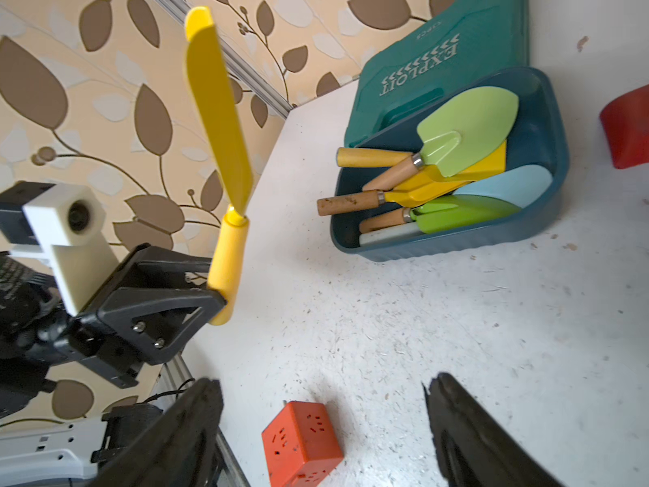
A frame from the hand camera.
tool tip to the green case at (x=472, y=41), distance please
approx. 386 millimetres
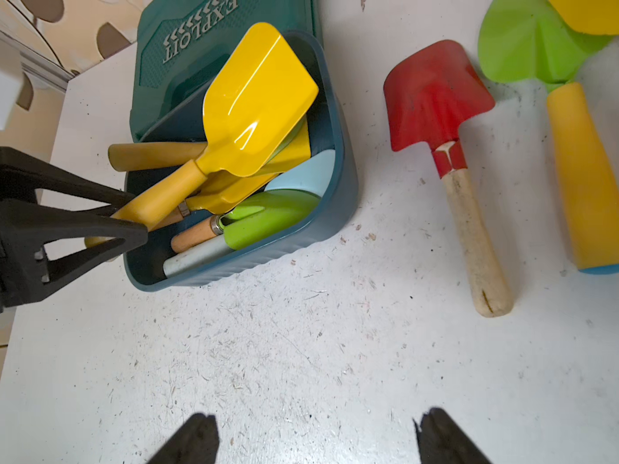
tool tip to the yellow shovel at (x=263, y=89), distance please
approx. 212 millimetres
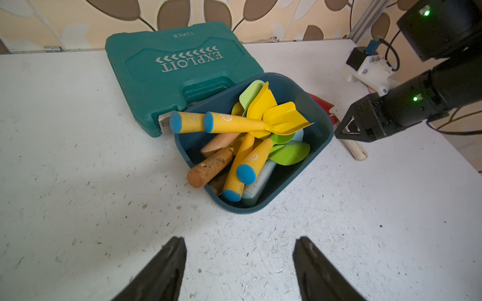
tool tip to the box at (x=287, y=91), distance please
approx. 303 millimetres
